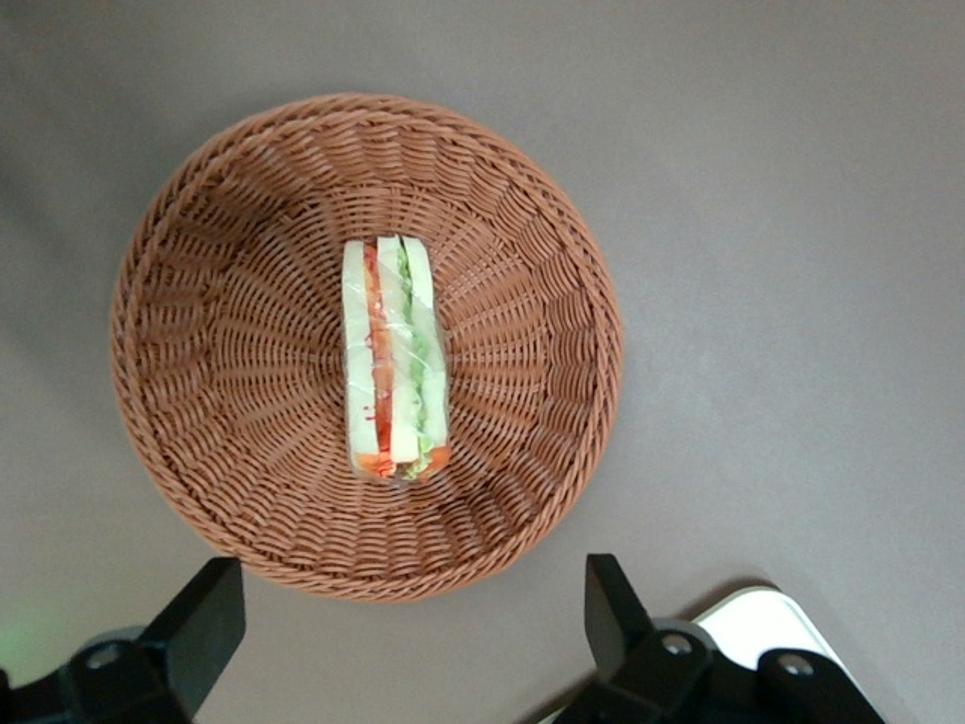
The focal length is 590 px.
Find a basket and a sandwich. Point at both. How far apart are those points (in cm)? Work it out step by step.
Basket: pixel (183, 438), depth ≈ 35.6 cm
Sandwich: pixel (394, 361), depth ≈ 28.9 cm
Gap across the image ≈ 14.7 cm
Depth gap = 35.6 - 28.9 = 6.7 cm
Straight-line distance = sqrt(gap across the image^2 + depth gap^2) = sqrt(14.7^2 + 6.7^2) = 16.2 cm
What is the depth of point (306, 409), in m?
0.37
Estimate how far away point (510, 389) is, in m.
0.38
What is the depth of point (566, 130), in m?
0.36
